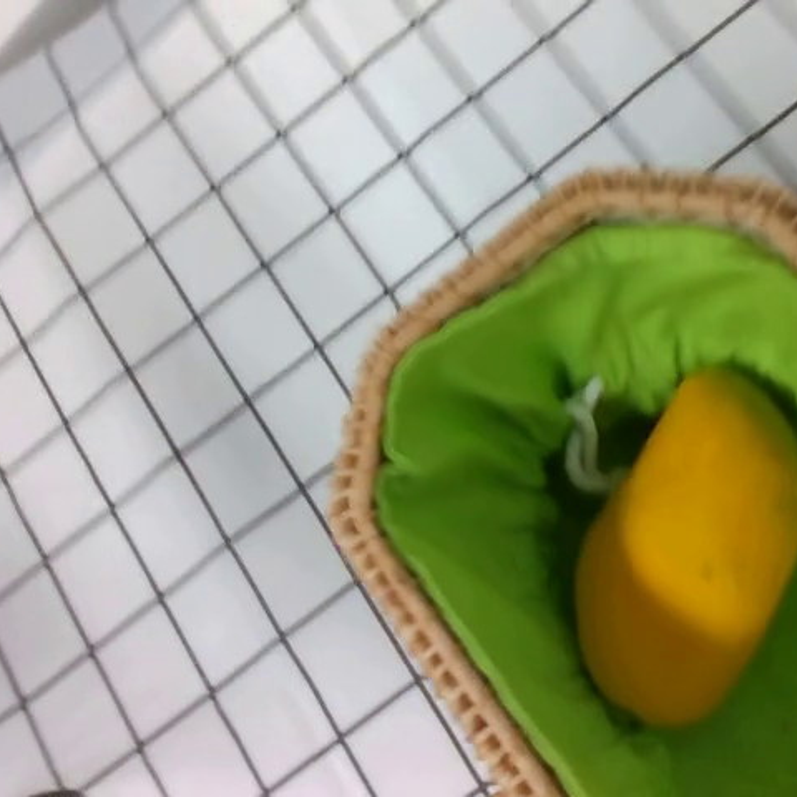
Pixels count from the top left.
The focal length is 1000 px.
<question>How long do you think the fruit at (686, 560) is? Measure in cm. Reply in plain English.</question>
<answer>Probably 10.7 centimetres.</answer>
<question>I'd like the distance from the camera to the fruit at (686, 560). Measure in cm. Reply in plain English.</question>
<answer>30.3 centimetres.</answer>
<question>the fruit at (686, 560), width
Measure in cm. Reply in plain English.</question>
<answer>6.1 centimetres, roughly.</answer>
